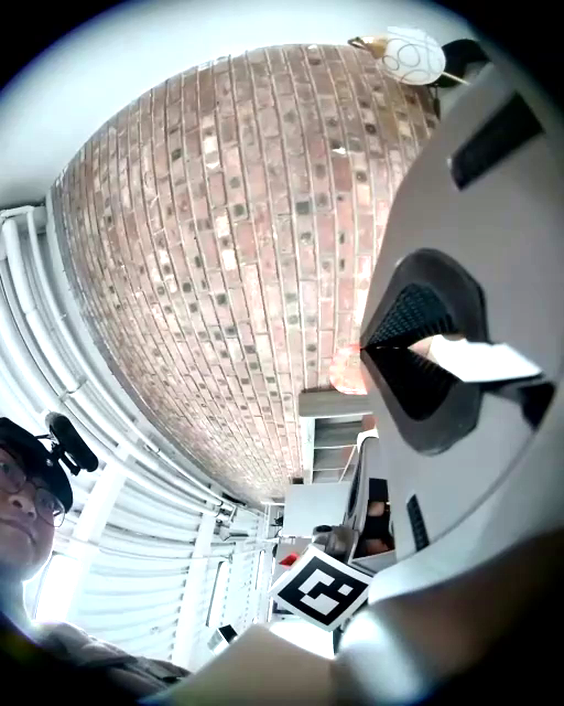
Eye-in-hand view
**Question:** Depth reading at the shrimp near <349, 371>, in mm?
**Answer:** about 118 millimetres

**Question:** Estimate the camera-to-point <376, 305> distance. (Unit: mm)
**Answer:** about 81 millimetres

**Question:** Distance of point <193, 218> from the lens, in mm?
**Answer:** about 392 millimetres

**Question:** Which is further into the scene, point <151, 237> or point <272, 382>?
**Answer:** point <272, 382>

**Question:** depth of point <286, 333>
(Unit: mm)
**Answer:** about 578 millimetres

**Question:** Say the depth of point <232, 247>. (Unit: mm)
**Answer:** about 438 millimetres

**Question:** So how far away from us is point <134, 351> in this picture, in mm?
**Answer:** about 684 millimetres

